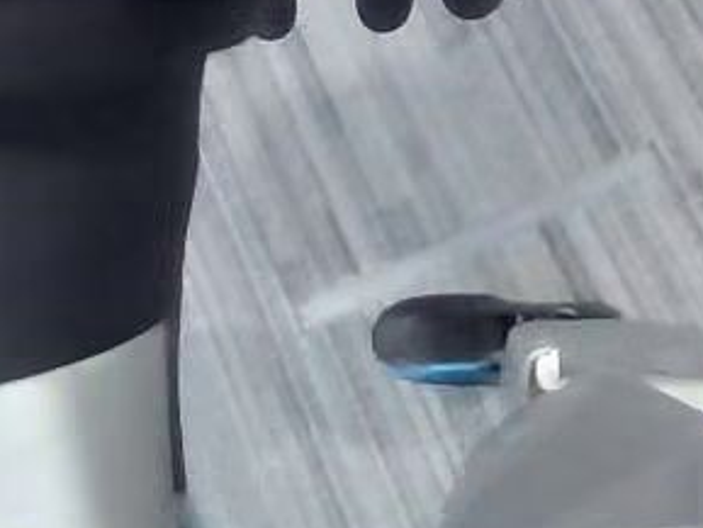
The estimated depth of the surface at (280, 57) from the camera is 62.9 cm.
The direct distance between the surface at (280, 57) and the surface at (599, 242) works out to 30.4 cm.
From where the picture was taken, the surface at (234, 74) is about 63.6 cm away.
Looking through the camera, the surface at (132, 463) is about 7.2 cm away.
In camera coordinates, the surface at (280, 322) has a depth of 62.0 cm.
